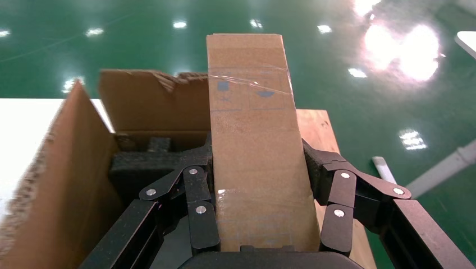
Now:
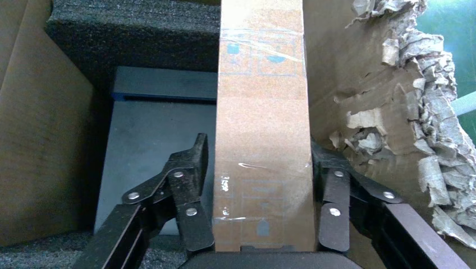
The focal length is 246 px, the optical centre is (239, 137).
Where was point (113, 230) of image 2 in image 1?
on the gripper
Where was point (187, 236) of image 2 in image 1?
on the gripper
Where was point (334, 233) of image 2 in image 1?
on the gripper
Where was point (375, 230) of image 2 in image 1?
on the gripper
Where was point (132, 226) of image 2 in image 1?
on the gripper
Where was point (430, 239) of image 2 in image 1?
on the gripper
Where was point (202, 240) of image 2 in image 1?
on the gripper
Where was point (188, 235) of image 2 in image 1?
on the gripper
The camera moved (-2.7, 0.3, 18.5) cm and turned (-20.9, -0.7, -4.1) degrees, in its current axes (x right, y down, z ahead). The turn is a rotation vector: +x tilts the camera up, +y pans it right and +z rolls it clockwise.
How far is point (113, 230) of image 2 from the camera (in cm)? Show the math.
Same point in image 1: it moves with the camera, so can't triangulate
Estimated depth ≈ 8.1 cm
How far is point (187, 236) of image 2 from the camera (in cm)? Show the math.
Same point in image 1: it moves with the camera, so can't triangulate
Estimated depth ≈ 7.8 cm
